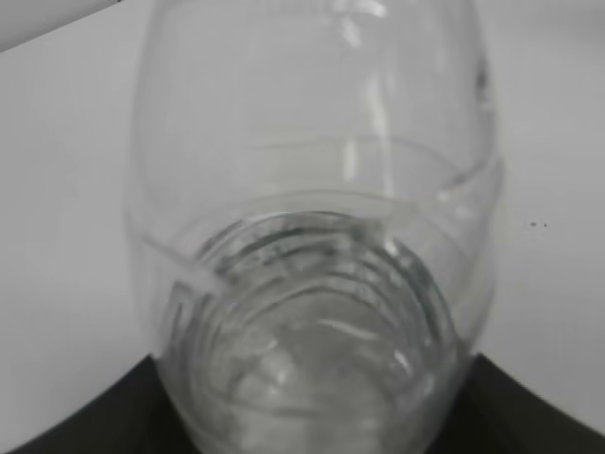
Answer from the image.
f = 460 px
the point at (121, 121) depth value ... 30.4 cm.
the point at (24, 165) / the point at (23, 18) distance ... 21.8 cm.
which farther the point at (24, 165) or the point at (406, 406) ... The point at (24, 165).
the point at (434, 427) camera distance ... 10.2 cm.
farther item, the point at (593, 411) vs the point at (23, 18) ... The point at (23, 18).
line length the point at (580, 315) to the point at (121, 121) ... 27.5 cm.
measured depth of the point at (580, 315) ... 18.7 cm.
